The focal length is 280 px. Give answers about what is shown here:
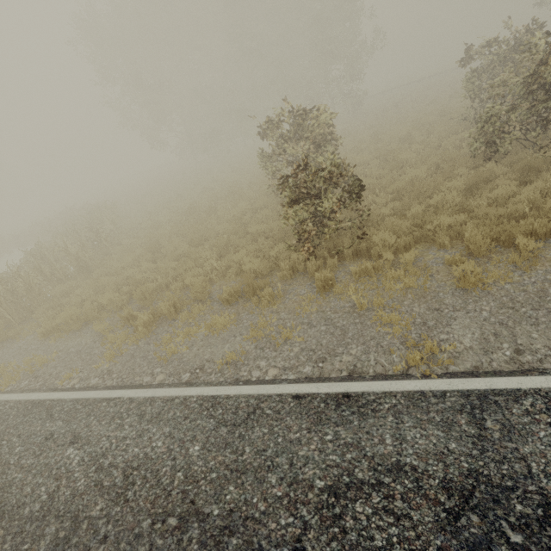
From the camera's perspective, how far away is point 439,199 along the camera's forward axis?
6691mm

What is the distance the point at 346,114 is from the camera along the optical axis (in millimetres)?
30781

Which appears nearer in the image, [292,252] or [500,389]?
[500,389]

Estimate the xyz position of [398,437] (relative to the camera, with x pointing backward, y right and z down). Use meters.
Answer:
(-3.10, 1.38, 1.83)

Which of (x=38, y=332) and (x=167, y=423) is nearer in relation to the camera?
(x=167, y=423)

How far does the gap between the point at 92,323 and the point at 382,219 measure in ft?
30.3

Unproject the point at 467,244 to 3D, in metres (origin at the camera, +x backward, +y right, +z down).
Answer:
(-5.50, 3.83, -0.63)

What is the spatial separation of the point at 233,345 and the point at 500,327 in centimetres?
445

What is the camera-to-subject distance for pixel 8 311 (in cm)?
994

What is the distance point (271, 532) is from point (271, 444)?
33.4 inches

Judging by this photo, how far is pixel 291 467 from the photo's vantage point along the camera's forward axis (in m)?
3.17

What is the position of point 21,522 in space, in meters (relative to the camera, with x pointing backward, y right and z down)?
(-3.57, -3.30, 3.20)

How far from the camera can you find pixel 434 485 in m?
2.65

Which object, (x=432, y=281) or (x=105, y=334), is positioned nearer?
(x=432, y=281)

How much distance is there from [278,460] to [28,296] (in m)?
11.9

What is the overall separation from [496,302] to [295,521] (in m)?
4.27

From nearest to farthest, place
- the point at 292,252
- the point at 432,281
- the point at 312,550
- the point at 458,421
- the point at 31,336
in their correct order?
the point at 312,550 → the point at 458,421 → the point at 432,281 → the point at 292,252 → the point at 31,336

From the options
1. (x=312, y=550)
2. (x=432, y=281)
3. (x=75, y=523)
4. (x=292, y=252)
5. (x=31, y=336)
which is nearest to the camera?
(x=312, y=550)

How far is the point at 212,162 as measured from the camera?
33.9 metres

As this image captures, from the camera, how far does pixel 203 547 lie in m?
2.77

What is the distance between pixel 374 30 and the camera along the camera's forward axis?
85.6 ft

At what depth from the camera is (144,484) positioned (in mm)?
3512
